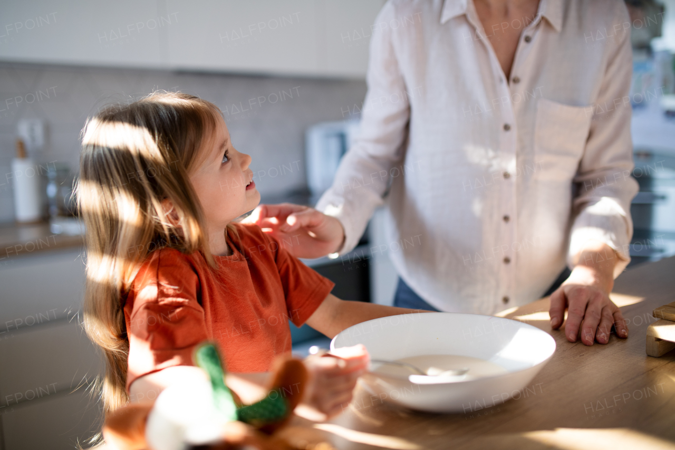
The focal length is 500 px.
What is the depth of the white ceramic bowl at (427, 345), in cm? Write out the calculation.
Opposite edges: (330, 349), (555, 349)
Physical span ≈ 30.1 cm
Apparent span = 555 − 330 = 225 px
Distance = focal length × physical span / apparent span = 500 × 30.1 / 225 = 66.9 cm
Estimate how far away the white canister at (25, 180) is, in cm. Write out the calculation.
Opposite edges: (20, 138), (27, 223)
Physical span ≈ 34.3 cm
Apparent span = √((27 − 20)² + (223 − 138)²) = 85 px
Distance = focal length × physical span / apparent span = 500 × 34.3 / 85 = 201.8 cm
